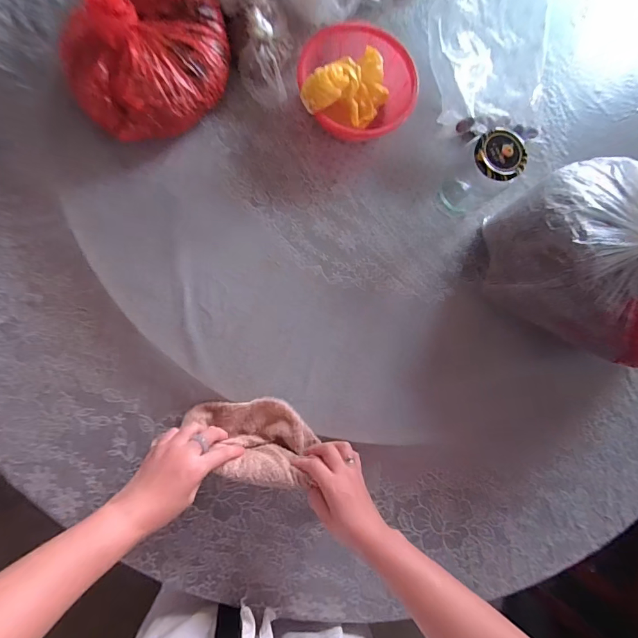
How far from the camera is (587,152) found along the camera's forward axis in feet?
2.08

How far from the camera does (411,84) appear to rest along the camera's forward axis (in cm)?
55.8

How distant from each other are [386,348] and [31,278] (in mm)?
528

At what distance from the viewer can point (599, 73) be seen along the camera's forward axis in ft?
2.21

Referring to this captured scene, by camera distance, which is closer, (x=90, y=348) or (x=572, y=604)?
(x=90, y=348)

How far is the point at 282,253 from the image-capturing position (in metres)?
0.55

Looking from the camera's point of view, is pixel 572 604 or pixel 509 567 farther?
pixel 572 604

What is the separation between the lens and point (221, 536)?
52.3 cm

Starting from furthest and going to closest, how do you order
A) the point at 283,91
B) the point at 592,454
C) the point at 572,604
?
the point at 572,604 > the point at 592,454 > the point at 283,91

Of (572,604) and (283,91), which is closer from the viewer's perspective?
(283,91)

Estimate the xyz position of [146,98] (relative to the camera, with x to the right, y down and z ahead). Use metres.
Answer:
(-0.228, -0.291, 0.485)

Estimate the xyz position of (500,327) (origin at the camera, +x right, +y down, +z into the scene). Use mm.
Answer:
(280, 13, 567)

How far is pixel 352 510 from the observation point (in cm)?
43.7

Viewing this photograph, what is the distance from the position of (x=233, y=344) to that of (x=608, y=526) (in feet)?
2.25

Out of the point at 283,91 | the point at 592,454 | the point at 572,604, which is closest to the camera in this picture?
the point at 283,91

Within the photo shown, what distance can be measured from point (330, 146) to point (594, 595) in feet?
4.73

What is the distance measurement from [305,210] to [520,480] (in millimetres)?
556

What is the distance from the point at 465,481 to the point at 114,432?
0.54 meters

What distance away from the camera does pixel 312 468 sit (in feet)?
1.53

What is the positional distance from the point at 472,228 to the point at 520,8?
32.8 centimetres

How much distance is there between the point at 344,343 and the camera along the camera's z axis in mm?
559

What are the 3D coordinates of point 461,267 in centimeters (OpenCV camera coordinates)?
(22.8, -8.3, 59.0)

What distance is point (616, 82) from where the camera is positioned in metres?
0.67
